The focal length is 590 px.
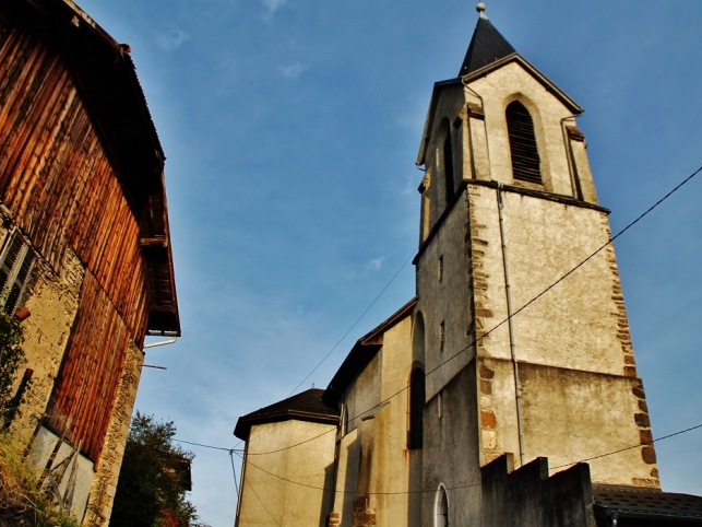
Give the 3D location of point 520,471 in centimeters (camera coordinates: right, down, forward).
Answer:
(268, 329, 935)

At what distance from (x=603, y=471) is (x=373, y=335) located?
7.05 meters

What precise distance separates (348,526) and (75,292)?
10520 millimetres

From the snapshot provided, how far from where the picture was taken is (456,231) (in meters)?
14.4

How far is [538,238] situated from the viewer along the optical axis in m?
13.9

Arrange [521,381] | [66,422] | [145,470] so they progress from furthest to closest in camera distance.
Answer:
[145,470]
[521,381]
[66,422]

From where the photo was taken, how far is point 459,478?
11.4 m

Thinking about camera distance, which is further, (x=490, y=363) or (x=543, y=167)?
(x=543, y=167)

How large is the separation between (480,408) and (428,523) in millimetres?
3025

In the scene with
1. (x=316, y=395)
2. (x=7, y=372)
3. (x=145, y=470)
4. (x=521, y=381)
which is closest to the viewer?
(x=7, y=372)

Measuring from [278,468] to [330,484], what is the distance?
1.85 metres

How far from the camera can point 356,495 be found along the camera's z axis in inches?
618

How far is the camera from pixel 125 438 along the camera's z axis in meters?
12.4

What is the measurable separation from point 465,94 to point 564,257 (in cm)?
570

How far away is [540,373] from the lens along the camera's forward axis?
11.7 metres

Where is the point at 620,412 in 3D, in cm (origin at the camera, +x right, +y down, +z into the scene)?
(536, 296, 1172)

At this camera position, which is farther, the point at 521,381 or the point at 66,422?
the point at 521,381

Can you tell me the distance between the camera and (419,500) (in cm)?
1317

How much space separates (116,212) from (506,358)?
805 centimetres

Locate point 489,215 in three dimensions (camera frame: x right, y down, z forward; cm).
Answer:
(329, -113, 1399)

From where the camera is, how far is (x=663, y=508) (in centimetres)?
827

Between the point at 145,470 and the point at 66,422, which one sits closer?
the point at 66,422

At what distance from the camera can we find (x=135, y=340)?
13.0 m
